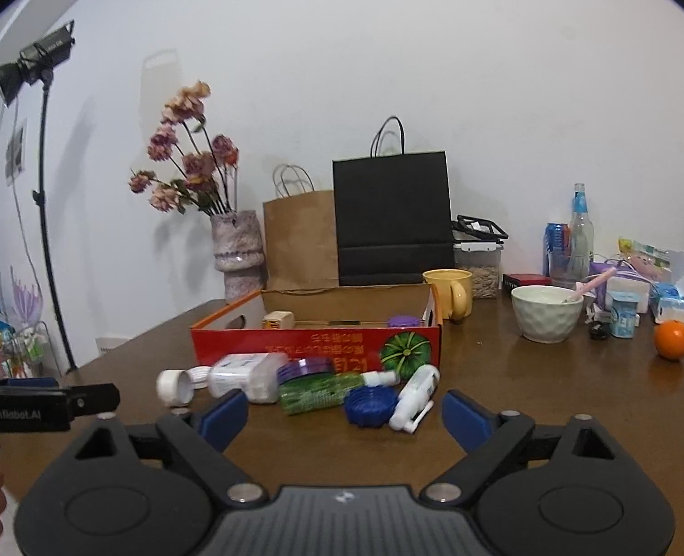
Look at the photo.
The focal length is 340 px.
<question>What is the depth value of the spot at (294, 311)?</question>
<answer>0.635 meters.</answer>
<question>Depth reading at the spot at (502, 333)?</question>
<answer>0.491 meters.</answer>
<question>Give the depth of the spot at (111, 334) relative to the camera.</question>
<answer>1.183 meters.</answer>
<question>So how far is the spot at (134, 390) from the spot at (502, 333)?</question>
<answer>0.571 meters.</answer>
